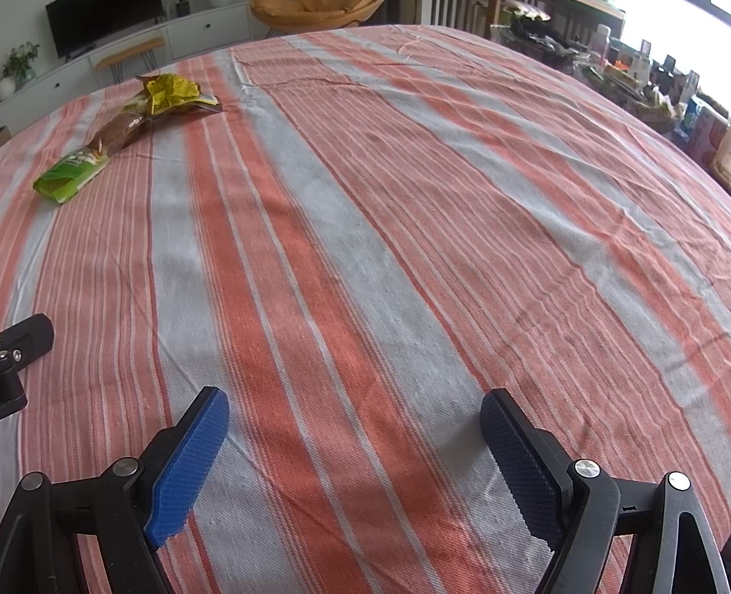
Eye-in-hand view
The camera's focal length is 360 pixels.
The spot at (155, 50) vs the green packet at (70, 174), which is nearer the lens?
The green packet at (70, 174).
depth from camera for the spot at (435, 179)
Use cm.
19.6cm.
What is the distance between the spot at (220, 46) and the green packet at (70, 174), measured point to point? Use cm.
259.1cm.
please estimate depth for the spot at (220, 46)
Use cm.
197.0cm.
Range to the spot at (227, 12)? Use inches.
71.6in.
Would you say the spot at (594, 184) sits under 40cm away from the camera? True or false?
True.
